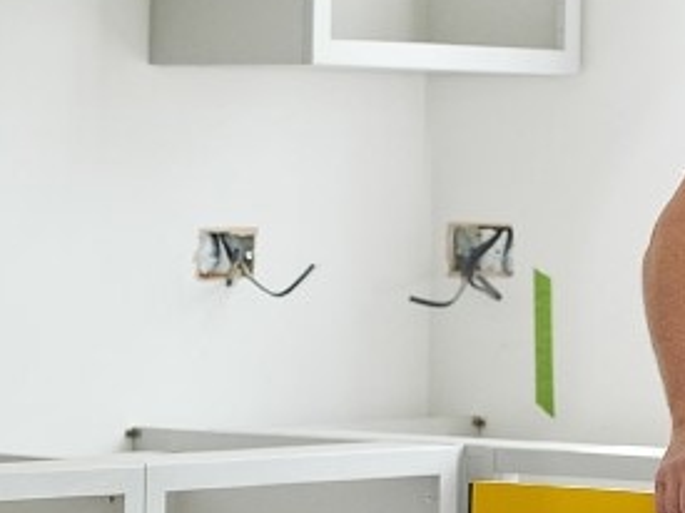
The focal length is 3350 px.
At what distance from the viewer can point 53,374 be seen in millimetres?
4112

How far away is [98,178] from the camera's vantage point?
13.6 ft

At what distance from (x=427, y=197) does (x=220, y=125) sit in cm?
38

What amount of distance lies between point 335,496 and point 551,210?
0.74m

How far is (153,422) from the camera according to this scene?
4.22 m

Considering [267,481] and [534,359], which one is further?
[534,359]

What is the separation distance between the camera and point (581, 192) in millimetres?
4341

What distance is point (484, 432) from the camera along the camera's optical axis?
447cm

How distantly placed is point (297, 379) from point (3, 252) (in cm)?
48

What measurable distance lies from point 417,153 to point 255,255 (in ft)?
1.04

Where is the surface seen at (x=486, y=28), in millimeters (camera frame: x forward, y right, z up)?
(4347, 187, 296)

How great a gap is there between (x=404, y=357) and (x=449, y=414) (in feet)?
0.34

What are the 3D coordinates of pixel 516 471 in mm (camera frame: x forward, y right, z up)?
(3773, 196, -243)

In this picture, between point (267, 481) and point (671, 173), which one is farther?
point (671, 173)

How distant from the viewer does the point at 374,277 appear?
4450mm

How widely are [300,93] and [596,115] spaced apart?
15.0 inches

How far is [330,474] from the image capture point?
355cm

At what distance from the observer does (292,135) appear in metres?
4.30

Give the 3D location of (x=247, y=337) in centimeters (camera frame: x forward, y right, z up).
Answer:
(430, -12, -10)

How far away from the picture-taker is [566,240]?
14.3ft
